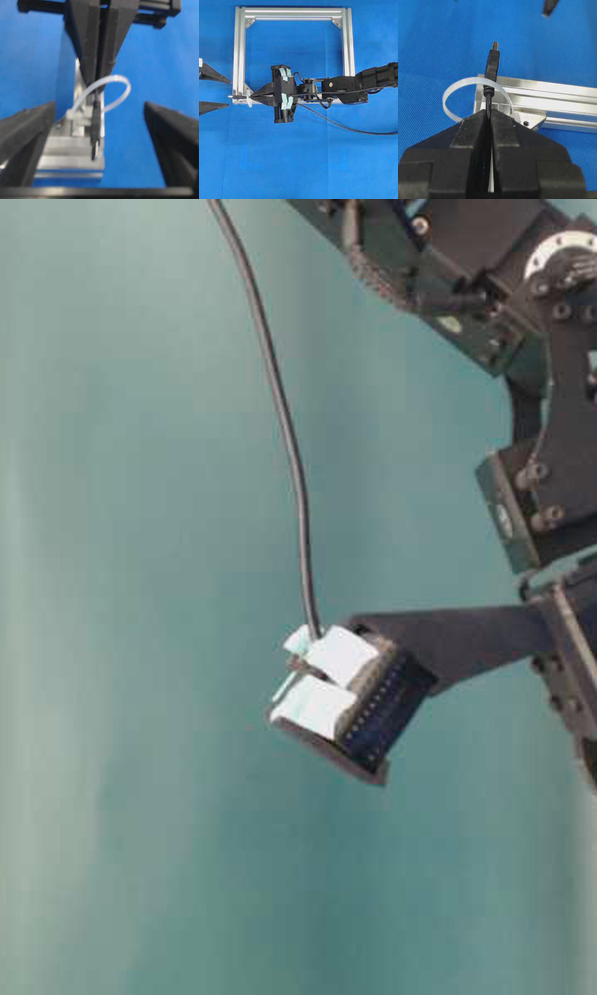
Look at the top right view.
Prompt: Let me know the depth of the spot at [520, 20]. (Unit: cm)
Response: 32.4 cm.

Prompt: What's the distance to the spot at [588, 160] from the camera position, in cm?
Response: 22.6 cm.

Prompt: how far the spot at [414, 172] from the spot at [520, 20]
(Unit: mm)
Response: 277 mm.

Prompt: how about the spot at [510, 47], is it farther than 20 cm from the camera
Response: Yes.

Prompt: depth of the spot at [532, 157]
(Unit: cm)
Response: 8.6 cm.

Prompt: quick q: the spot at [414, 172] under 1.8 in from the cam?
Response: No.

